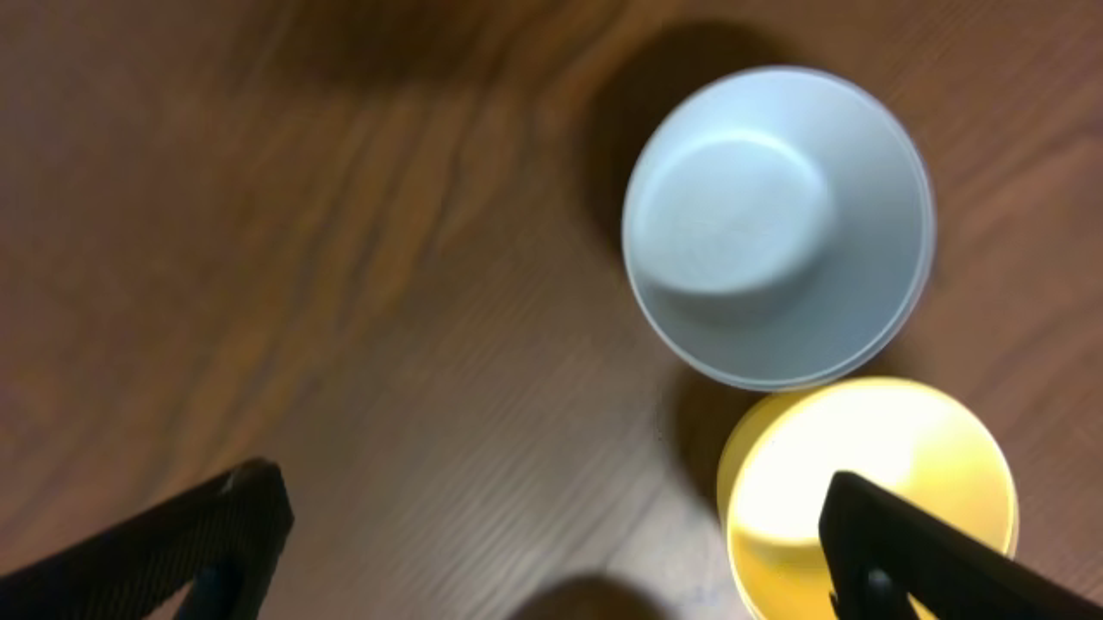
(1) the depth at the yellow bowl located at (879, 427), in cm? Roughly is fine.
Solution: About 26cm.
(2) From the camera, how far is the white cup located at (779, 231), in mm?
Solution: It's 254mm away.
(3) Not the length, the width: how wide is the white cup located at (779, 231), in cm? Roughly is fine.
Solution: Close to 12cm.
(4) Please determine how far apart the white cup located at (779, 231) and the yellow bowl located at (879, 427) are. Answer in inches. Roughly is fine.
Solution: About 4in apart.
